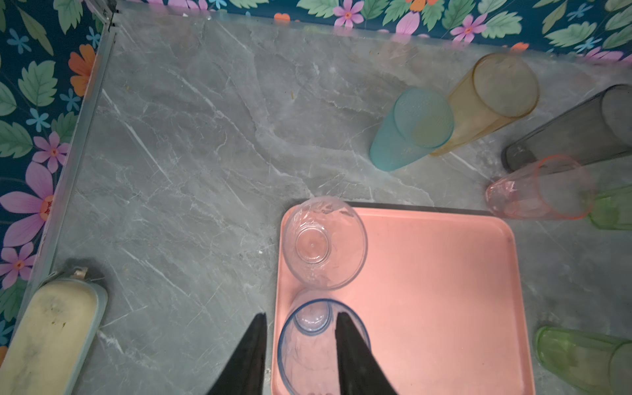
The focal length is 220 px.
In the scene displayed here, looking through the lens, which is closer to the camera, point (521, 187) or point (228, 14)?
point (521, 187)

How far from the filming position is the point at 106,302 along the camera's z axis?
0.308 m

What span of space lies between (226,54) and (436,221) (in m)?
0.466

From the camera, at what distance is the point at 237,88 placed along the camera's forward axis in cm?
40.0

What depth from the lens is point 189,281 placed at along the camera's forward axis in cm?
32.9

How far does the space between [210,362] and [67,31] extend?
571 millimetres

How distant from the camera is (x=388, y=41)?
0.441 m

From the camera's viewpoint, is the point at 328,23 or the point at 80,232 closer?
the point at 80,232

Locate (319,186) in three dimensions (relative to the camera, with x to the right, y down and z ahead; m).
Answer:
(0.023, -0.020, 0.371)

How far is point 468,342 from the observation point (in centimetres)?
33.3

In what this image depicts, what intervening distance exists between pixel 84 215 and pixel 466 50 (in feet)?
2.423

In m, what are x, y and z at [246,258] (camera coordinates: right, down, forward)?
(-0.091, 0.086, 0.341)

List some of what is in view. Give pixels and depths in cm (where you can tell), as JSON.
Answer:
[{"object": "beige oblong dish", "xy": [51, 328], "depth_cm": 26.5}, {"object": "tall clear plastic tumbler", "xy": [325, 243]}]

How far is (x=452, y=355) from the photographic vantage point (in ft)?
1.075

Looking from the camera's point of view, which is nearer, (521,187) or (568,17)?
(521,187)

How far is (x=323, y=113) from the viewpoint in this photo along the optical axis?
40.1cm

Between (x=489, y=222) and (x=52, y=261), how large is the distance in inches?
27.05

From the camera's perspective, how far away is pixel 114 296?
319 millimetres
